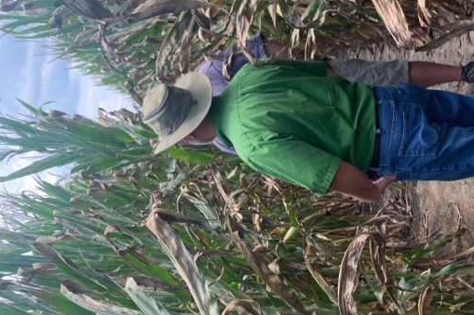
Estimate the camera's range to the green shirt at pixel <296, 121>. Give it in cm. 266.7 centimeters
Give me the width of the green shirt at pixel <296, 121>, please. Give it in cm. 60.5 centimeters
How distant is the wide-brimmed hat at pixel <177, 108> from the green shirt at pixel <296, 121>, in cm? 48.8 centimeters
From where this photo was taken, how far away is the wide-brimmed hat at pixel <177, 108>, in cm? 280.4 centimeters
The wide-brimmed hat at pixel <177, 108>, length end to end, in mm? 362 millimeters
